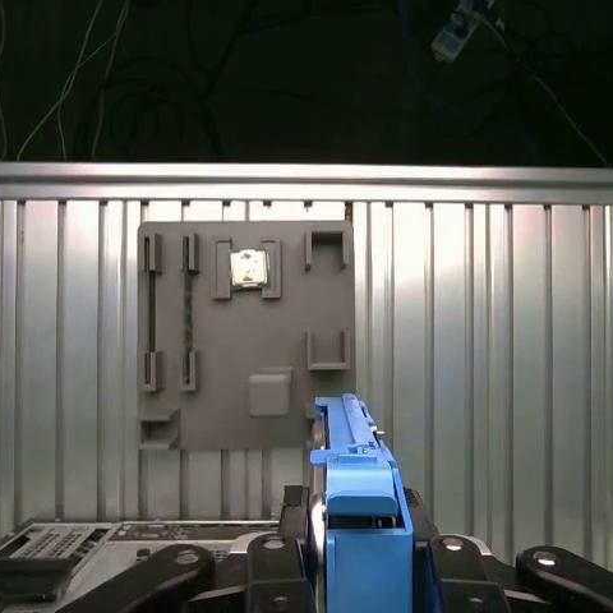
Measured across, the grey slotted fixture plate at (242,345) comes to 20.4 cm.
